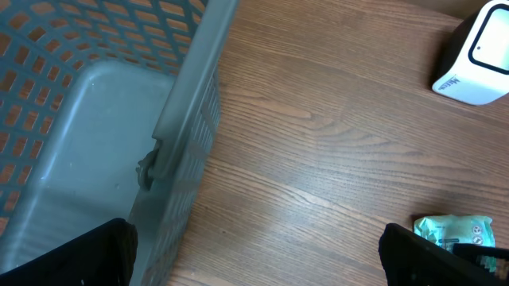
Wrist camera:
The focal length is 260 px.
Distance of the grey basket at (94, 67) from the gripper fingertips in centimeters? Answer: Approx. 42.0 cm.
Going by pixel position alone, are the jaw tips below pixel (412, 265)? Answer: No.
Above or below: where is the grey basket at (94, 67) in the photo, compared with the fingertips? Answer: Above.
